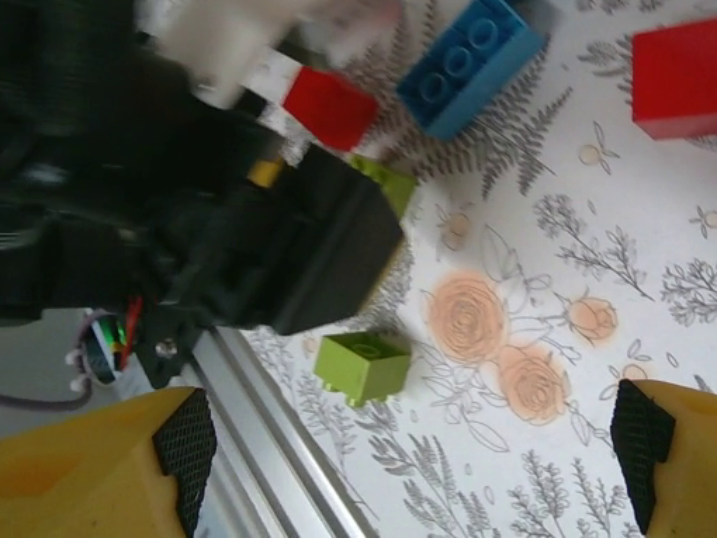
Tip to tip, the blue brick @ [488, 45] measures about 2.5 inches.
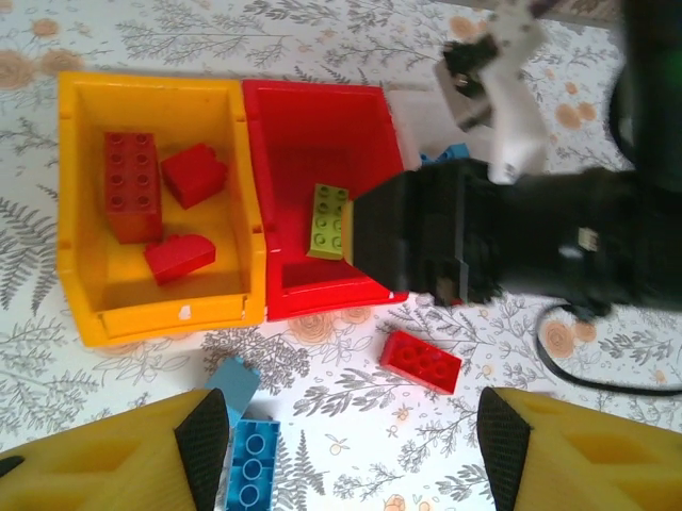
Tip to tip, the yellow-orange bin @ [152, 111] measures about 7.1 inches.
